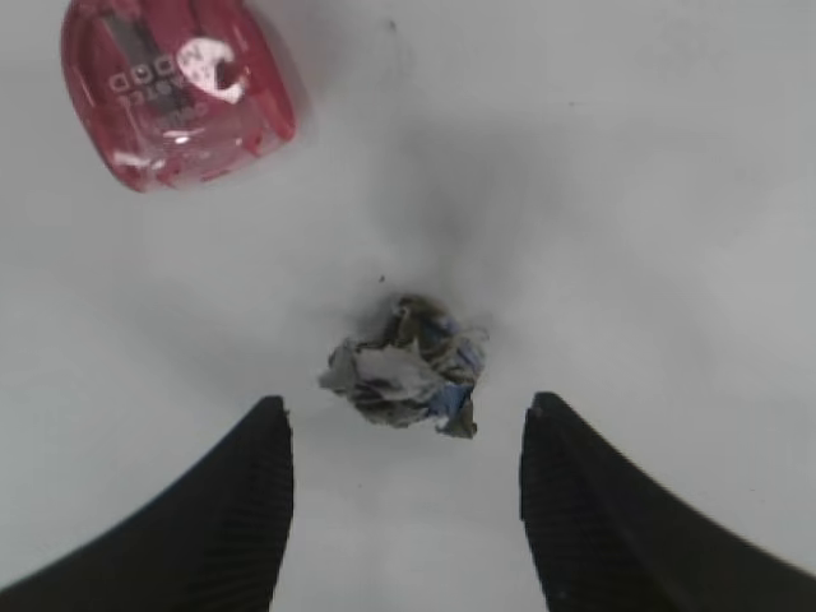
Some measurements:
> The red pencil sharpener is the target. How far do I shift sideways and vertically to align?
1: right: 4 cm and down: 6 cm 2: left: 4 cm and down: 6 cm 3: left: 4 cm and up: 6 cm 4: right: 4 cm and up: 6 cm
3
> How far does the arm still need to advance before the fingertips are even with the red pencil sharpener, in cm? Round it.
2 cm
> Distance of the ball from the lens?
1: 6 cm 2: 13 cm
2
